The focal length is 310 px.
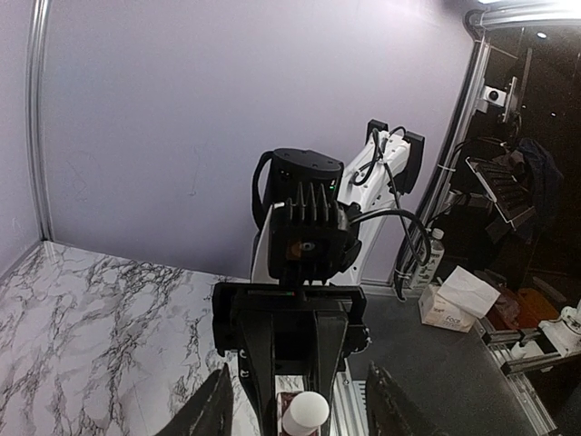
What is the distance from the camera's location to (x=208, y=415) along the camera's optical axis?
0.218ft

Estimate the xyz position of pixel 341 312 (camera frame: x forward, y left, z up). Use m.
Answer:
(0.183, -0.028, -0.054)

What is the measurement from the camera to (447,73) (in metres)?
0.582

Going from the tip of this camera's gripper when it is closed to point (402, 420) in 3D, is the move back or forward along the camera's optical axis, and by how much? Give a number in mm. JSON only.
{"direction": "back", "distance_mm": 33}

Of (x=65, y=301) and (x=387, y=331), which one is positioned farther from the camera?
(x=387, y=331)

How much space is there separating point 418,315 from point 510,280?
42.47 inches

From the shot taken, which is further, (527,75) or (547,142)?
(547,142)

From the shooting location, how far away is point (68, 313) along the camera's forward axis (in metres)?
0.482

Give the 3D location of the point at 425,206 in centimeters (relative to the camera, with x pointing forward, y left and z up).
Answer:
(71.9, -32.2, 4.4)

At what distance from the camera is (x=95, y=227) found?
70.0 centimetres

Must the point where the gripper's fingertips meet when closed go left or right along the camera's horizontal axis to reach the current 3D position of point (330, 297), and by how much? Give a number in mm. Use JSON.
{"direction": "right", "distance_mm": 22}

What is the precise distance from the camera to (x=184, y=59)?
0.544 meters

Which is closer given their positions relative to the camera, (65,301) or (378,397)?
(378,397)

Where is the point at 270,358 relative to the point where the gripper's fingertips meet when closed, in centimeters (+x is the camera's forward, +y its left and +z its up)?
(6.1, 1.4, -1.9)

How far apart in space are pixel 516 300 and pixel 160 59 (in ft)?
5.612

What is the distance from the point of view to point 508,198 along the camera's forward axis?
61.1cm

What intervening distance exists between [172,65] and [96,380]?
0.613 meters

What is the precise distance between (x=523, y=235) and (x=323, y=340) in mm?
1575

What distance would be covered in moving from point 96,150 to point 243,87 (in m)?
0.383

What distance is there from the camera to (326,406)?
10.4 cm

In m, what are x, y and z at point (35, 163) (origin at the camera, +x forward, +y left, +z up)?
(0.582, 0.670, 0.157)

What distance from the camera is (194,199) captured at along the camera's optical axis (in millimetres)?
689

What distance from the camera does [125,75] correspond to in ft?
1.783

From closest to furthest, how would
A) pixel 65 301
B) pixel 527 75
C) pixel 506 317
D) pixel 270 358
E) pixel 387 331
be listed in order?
pixel 270 358 < pixel 527 75 < pixel 65 301 < pixel 387 331 < pixel 506 317

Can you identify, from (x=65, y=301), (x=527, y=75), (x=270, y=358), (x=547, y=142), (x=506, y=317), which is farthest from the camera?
(x=547, y=142)

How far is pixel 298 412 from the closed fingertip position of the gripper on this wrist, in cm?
2.0

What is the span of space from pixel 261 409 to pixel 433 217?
2.315 ft
